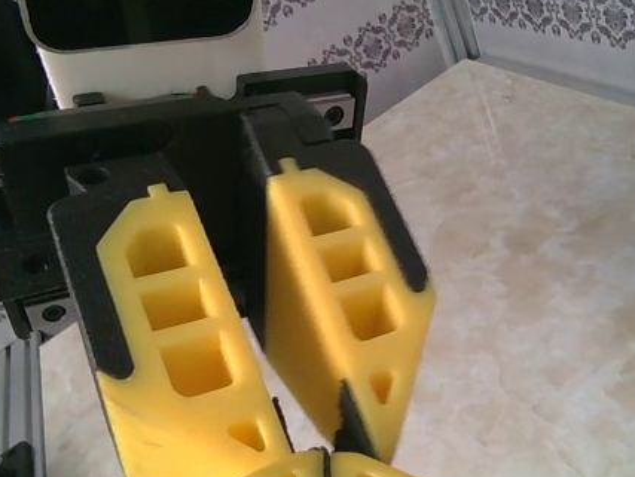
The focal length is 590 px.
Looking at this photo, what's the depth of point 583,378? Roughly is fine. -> 0.41 meters.
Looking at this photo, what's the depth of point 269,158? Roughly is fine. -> 0.13 meters.
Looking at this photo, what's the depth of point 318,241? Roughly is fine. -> 0.12 meters.
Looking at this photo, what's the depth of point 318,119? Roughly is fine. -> 0.14 meters.
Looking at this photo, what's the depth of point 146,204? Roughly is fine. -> 0.11 meters.
